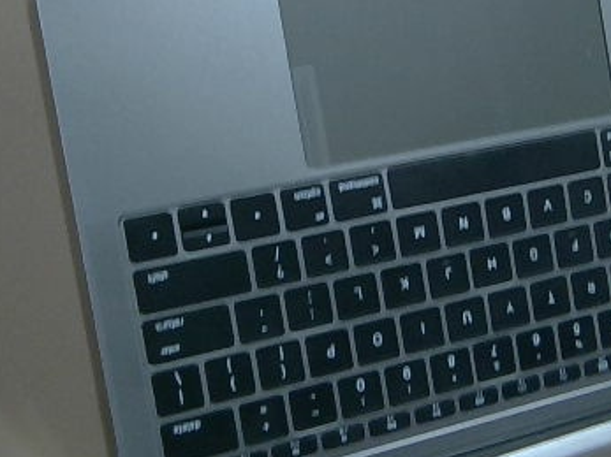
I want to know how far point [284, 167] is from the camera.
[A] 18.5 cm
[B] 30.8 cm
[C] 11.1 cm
[B]
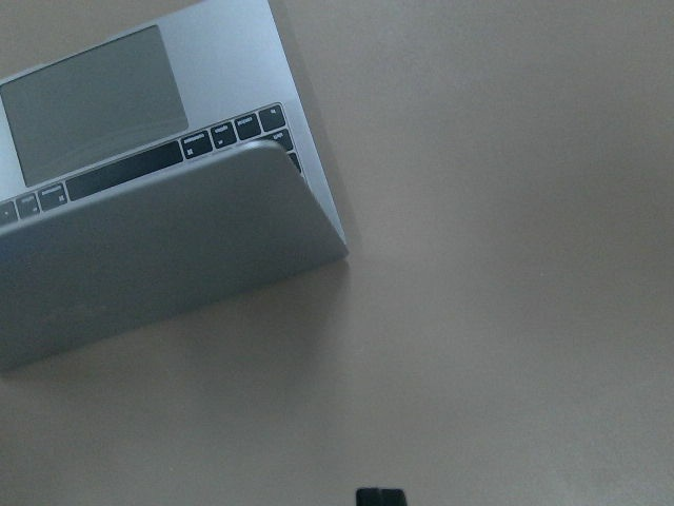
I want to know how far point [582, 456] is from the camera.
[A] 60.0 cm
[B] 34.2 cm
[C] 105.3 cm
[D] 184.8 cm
[B]
